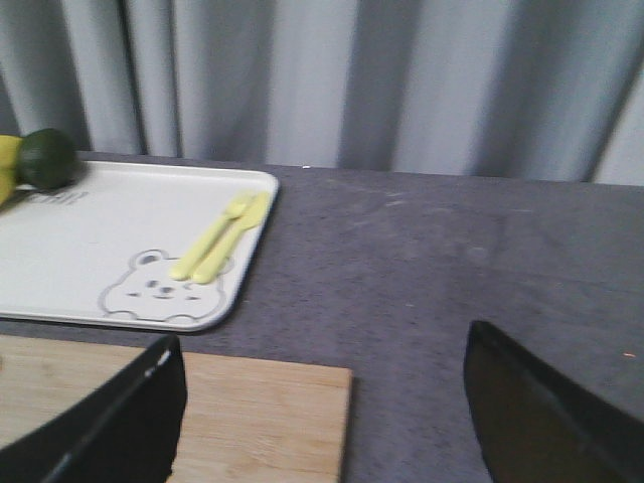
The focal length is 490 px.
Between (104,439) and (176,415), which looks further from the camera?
(176,415)

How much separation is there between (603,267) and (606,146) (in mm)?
183

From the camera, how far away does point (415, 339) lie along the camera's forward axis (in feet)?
1.403

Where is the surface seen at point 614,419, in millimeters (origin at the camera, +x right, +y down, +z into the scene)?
(44, 28, 74)

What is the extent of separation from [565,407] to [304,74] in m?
0.587

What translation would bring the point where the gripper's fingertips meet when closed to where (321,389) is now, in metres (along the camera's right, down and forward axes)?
(-0.001, 0.086, 0.250)

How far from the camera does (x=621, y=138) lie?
23.21 inches

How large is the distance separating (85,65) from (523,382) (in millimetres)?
673

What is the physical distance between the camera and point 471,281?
488 mm

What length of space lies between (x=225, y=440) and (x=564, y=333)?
0.977 feet

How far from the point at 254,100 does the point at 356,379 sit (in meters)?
0.414

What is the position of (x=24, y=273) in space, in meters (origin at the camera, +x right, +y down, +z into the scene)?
(-0.286, 0.042, 0.486)

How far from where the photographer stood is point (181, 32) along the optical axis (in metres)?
0.588

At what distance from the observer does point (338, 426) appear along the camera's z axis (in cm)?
34.5

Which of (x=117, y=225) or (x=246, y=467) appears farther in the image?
(x=117, y=225)

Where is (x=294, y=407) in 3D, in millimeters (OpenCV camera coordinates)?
(-18, 127, 356)

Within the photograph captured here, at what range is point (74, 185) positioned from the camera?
24.20 inches

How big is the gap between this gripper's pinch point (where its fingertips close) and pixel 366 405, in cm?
28.0

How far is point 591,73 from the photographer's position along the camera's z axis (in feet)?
1.839

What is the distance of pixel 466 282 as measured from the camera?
48.6cm

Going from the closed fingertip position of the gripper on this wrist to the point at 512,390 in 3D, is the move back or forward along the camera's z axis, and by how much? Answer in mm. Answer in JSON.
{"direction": "back", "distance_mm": 25}

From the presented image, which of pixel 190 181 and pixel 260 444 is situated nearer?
pixel 260 444

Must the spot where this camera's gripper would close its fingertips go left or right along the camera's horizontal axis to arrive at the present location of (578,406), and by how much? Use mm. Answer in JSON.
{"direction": "right", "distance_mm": 38}

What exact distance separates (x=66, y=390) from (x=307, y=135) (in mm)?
423

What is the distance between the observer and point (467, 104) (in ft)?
1.975

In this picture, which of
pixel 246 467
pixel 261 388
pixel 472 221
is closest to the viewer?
pixel 246 467

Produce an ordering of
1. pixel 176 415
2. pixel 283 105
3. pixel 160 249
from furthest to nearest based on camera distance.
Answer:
pixel 283 105 → pixel 160 249 → pixel 176 415
